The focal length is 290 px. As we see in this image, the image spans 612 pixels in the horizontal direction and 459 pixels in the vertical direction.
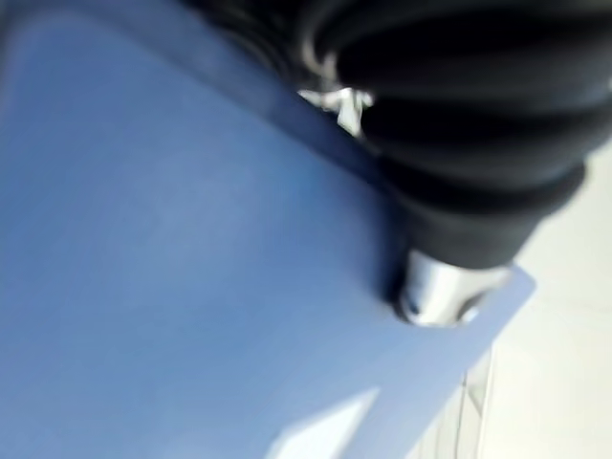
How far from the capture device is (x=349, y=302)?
7.2 cm

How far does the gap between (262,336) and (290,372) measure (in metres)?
0.013

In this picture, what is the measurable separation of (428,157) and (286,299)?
0.128 feet

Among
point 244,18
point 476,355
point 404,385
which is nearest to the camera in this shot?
point 244,18

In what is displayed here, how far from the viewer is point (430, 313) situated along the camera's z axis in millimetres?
64

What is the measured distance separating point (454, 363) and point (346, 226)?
8.7 centimetres

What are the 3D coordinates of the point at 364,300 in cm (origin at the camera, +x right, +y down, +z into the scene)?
(1.3, 1.7, 7.4)

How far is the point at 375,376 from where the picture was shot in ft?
0.289

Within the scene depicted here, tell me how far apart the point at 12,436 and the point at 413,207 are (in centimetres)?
7.3

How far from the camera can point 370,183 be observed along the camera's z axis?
0.062 metres

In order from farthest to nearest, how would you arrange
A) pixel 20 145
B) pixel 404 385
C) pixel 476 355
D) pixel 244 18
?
1. pixel 476 355
2. pixel 404 385
3. pixel 244 18
4. pixel 20 145

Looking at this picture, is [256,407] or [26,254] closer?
[26,254]

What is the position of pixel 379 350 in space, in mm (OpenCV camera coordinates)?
(19, 33, 84)

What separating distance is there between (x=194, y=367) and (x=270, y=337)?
0.016 m

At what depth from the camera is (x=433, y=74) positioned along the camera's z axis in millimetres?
43

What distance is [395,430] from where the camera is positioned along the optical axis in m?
0.110

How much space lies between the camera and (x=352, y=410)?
0.089 m

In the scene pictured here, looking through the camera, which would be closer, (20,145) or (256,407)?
(20,145)

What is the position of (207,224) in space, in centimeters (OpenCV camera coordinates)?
(-1.8, -0.2, 4.9)

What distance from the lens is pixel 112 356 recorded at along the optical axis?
44 mm

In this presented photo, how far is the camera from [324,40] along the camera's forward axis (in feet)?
0.163

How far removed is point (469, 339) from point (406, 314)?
5.9 cm
